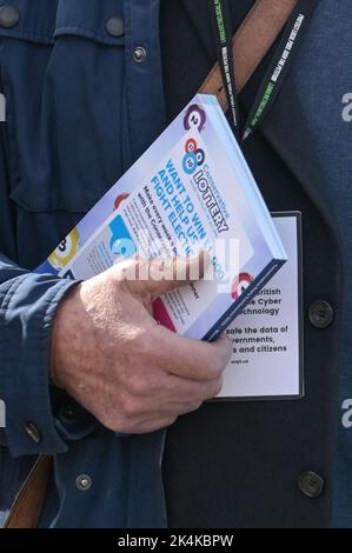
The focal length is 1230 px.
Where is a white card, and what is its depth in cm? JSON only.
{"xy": [271, 332], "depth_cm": 101.2}
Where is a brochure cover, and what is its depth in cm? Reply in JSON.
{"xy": [183, 222], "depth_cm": 96.8}
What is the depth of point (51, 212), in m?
1.044
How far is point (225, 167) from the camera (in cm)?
94.0
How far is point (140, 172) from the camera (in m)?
0.990
